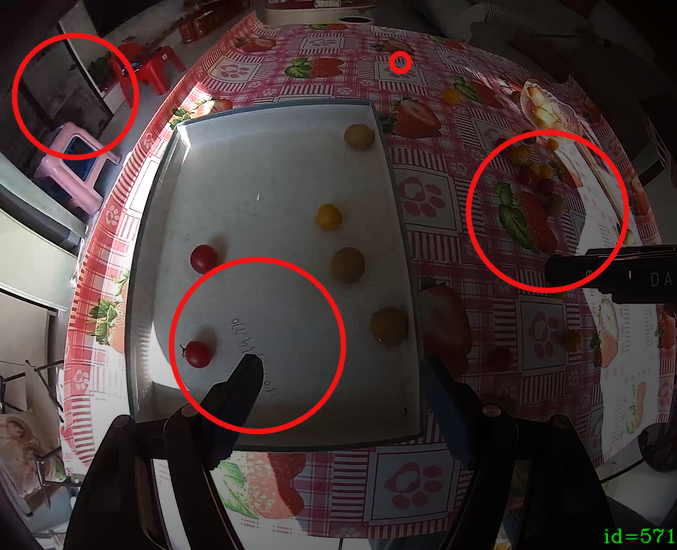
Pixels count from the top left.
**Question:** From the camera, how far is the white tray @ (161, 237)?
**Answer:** 0.191 metres

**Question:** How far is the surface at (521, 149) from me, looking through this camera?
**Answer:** 0.221 metres

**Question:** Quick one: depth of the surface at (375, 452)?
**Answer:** 0.164 metres

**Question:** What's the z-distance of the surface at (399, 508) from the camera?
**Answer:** 0.148 metres

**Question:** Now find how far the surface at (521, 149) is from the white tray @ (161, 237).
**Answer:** 0.394 metres

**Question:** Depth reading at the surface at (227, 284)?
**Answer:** 0.189 metres

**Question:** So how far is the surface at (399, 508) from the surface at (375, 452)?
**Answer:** 0.059 metres

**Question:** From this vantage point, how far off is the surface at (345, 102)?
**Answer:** 0.210 metres

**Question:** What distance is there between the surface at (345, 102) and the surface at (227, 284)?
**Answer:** 0.204 metres

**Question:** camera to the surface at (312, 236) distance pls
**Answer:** 0.201 metres

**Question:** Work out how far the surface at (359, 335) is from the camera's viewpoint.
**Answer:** 0.183 metres

